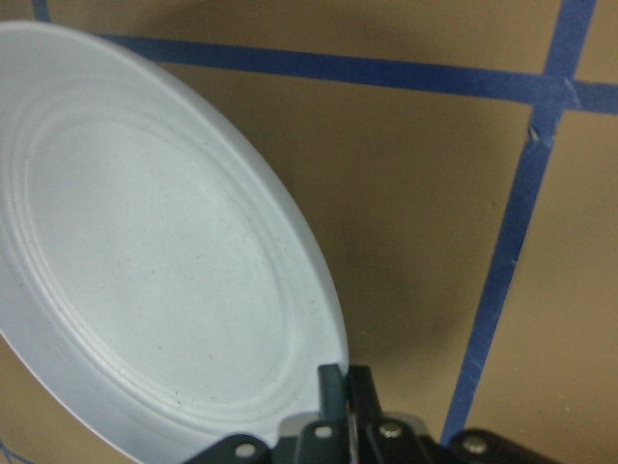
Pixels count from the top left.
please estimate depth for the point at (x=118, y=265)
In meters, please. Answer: approximately 0.228m
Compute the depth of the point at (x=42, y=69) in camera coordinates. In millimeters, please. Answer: approximately 181mm
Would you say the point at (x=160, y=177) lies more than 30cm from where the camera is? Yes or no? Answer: no
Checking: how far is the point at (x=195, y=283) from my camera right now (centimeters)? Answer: approximately 21.2cm
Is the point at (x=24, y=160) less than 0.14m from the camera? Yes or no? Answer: no
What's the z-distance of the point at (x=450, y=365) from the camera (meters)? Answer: approximately 0.220m
